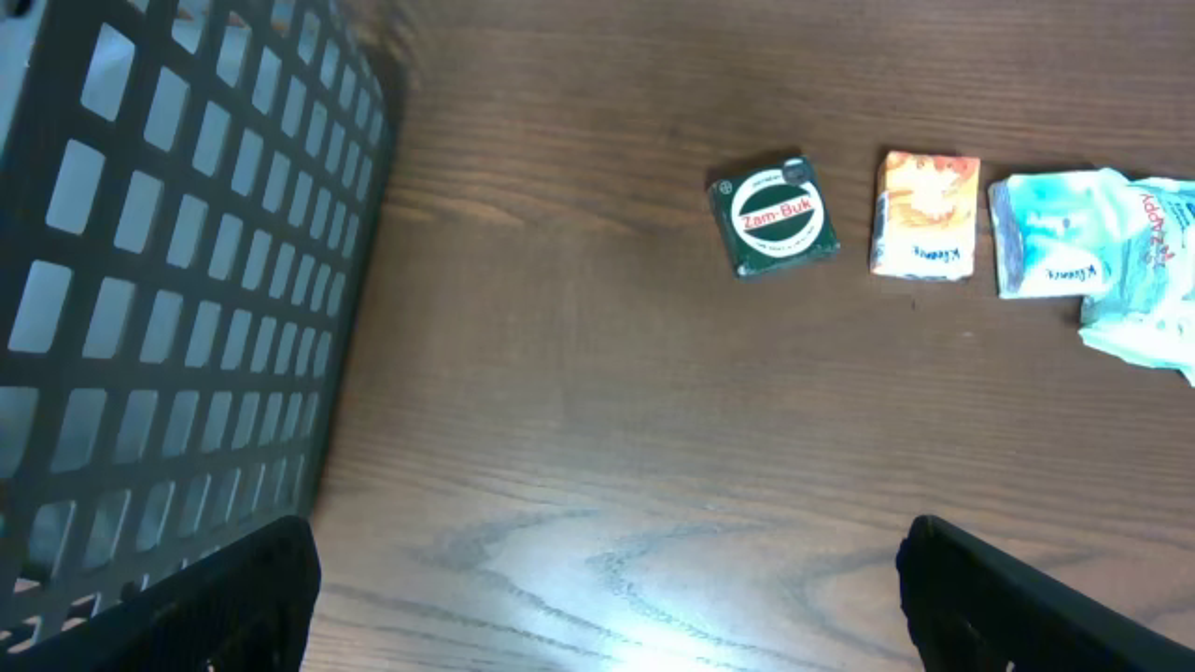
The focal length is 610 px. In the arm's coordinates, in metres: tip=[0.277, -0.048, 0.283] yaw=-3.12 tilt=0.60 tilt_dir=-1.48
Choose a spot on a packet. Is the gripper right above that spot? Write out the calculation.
Packet: pixel (923, 243)
Spot straight below the gripper: (620, 458)
Offset right in the picture ≈ 0.181 m
Offset up in the picture ≈ 0.130 m
Picture right, in the arm's axes = (cos(yaw), sin(yaw)) = (cos(-3.12), sin(-3.12)) = (-1.000, -0.022)
Picture up, in the arm's axes = (-sin(yaw), cos(yaw)) = (0.022, -1.000)
Move = offset right * picture right + offset up * picture up = 0.181 * (-1.000, -0.022) + 0.130 * (0.022, -1.000) = (-0.178, -0.134) m
Goal = tip + move = (0.277, -0.048) + (-0.178, -0.134) = (0.099, -0.182) m
Length of the move = sqrt((-0.178)^2 + (-0.134)^2) = 0.223 m
Lined up (within 0.02 m)? 0.223 >= 0.02, so no
